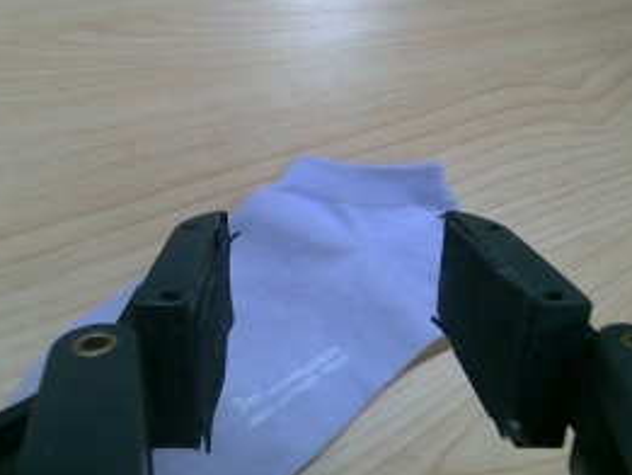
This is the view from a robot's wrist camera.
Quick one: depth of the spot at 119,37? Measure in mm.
Depth: 242 millimeters.
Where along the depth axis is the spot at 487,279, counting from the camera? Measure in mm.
The camera is 84 millimeters from the spot at 487,279.
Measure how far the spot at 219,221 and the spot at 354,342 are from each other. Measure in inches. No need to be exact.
That's roughly 4 inches.
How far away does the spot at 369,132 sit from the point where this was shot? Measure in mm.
Looks like 237 millimeters.
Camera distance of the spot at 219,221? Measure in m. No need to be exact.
Looks like 0.10 meters.
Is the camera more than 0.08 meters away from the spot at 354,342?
yes
